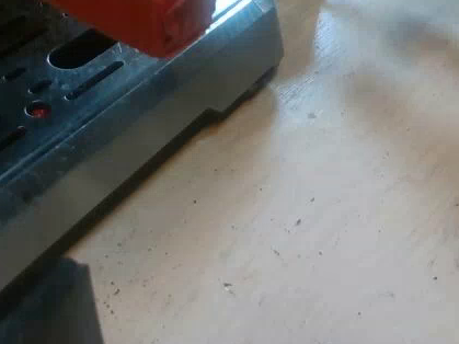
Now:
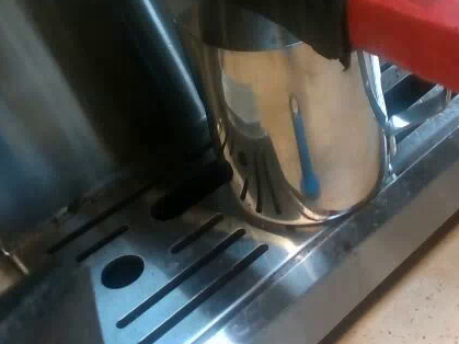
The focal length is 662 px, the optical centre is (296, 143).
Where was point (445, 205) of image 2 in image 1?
[140, 151]
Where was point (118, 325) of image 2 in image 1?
out of view
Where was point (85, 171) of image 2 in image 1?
out of view
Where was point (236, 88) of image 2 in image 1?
out of view
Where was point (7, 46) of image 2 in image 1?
out of view
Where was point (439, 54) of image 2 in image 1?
out of view
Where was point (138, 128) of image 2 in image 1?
out of view
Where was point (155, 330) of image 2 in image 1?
out of view
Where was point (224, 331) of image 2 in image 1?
out of view
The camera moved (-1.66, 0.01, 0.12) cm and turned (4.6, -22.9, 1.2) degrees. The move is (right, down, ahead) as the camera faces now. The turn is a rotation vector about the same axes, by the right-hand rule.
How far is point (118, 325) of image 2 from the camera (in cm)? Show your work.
Same point in image 1: out of view, so can't triangulate
Depth by eye ≈ 26.5 cm
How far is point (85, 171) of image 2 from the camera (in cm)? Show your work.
Same point in image 1: out of view, so can't triangulate
Depth by eye ≈ 32.0 cm
